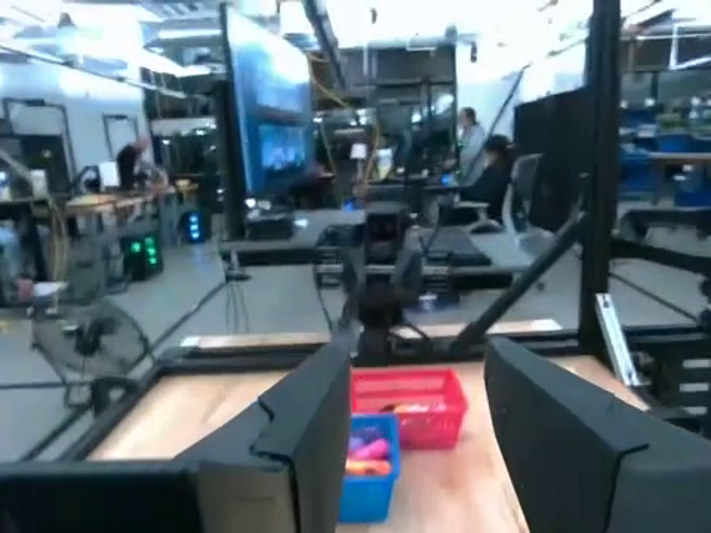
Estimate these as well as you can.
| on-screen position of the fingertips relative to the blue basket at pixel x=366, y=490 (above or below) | Above |
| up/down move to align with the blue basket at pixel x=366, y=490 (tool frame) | Down by 11.1in |
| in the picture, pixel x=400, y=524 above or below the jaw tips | Below |
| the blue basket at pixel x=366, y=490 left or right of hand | Left |
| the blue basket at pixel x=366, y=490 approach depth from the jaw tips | 9.6in |
